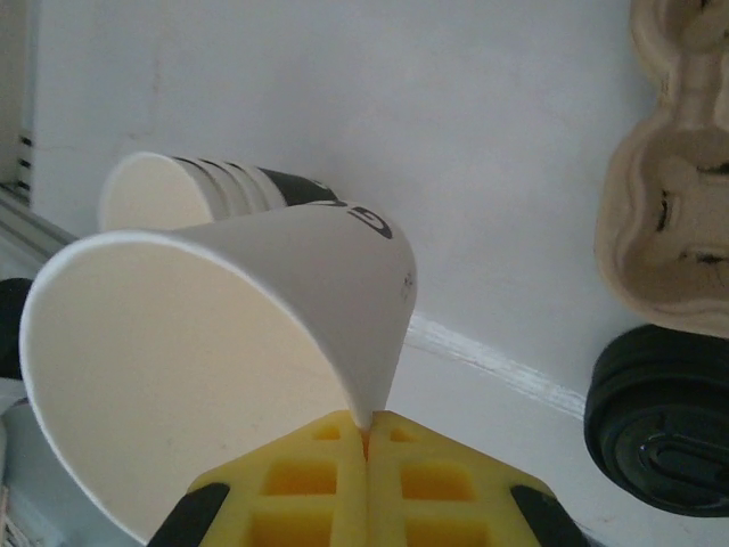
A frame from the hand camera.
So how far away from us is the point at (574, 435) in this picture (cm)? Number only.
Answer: 30.7
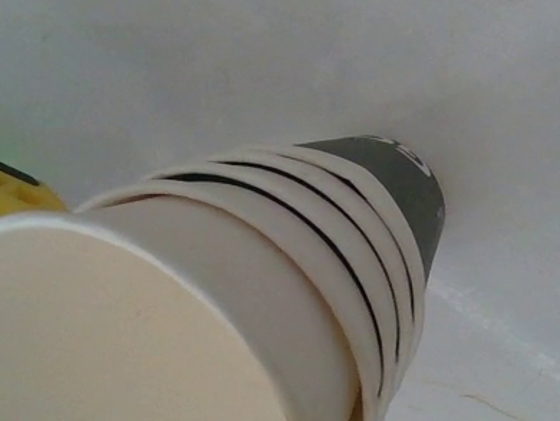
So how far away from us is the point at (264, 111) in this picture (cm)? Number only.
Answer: 27.6
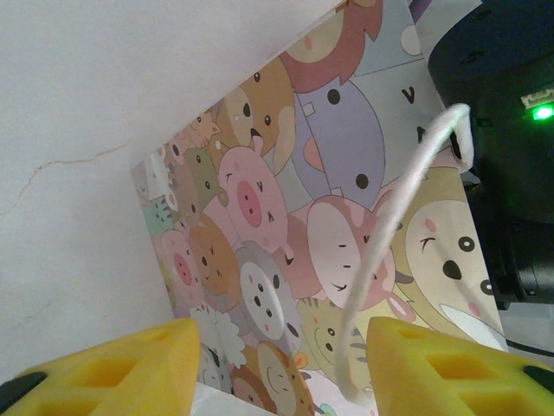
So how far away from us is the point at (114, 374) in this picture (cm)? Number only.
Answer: 7.2
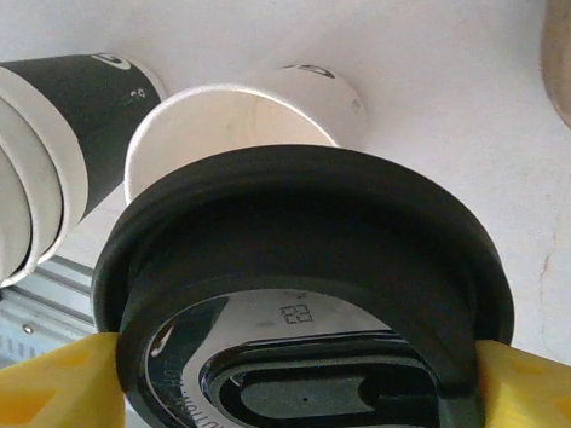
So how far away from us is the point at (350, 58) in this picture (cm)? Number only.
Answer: 23.8
